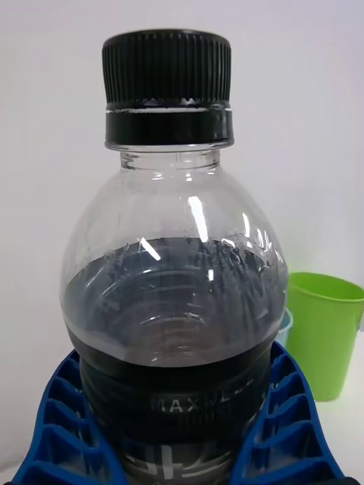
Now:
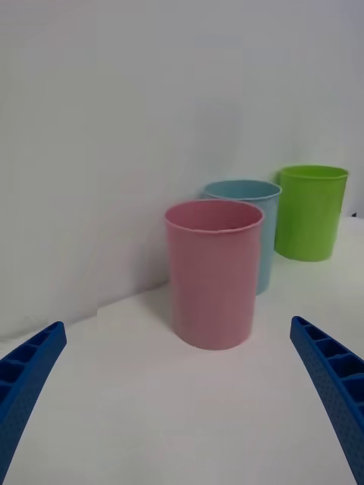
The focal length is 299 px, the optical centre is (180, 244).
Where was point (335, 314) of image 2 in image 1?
out of view
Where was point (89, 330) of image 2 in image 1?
out of view
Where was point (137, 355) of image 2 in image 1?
out of view
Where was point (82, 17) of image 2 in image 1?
[46, 67]
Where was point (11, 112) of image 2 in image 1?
out of view
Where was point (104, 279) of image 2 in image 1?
[23, 421]
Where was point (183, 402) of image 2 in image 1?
out of view
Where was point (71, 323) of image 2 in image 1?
out of view
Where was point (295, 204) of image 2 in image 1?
[299, 324]
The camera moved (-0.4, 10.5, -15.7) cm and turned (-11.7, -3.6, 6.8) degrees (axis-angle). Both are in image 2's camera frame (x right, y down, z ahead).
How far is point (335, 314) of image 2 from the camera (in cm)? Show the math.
In image 1: out of view, so can't triangulate
Depth by eye ~ 58.2 cm
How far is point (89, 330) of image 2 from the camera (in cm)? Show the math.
In image 1: out of view, so can't triangulate
Depth by eye ~ 58.3 cm
